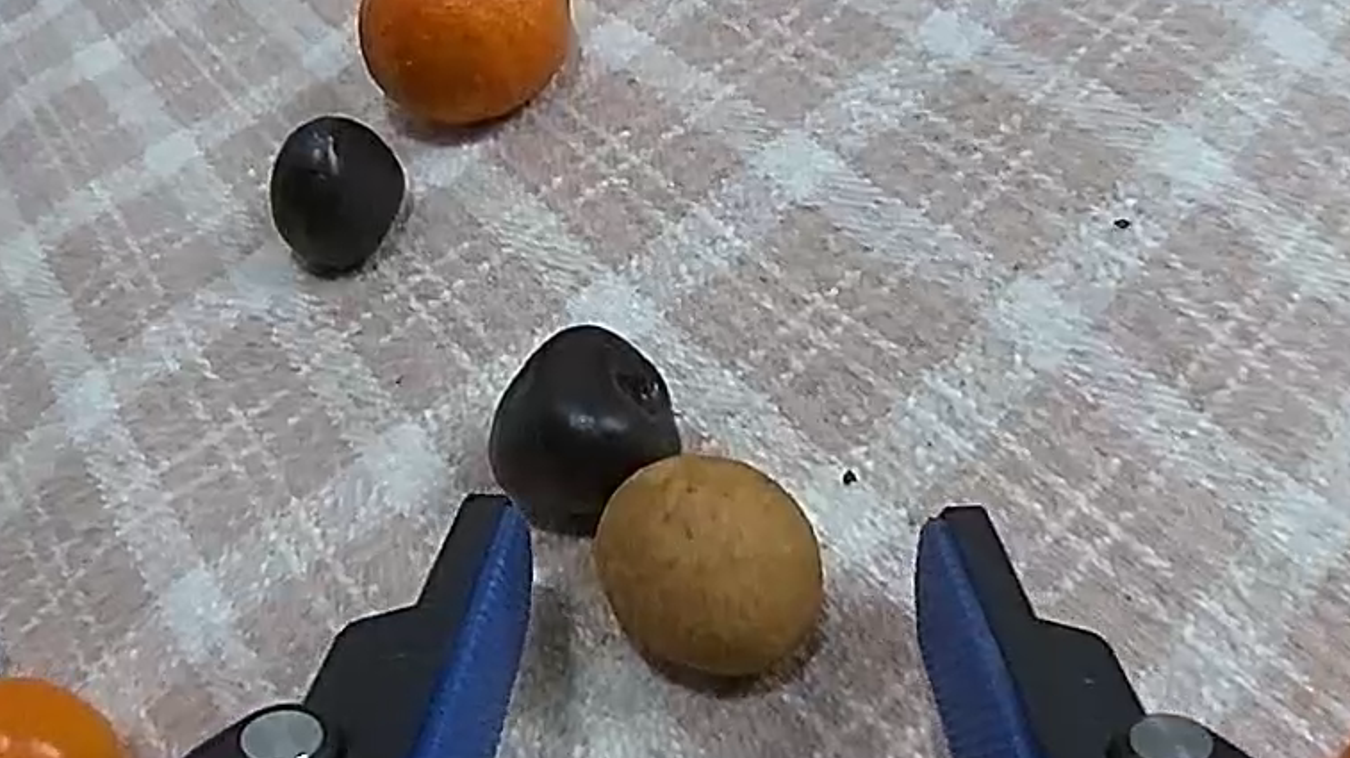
Before I pick it up, is the yellow-green fruit at (707, 562) wider than 2 inches?
Answer:
No.
How far into the scene is the yellow-green fruit at (707, 562), counting from the camera in inches?
Answer:
4.7 inches.
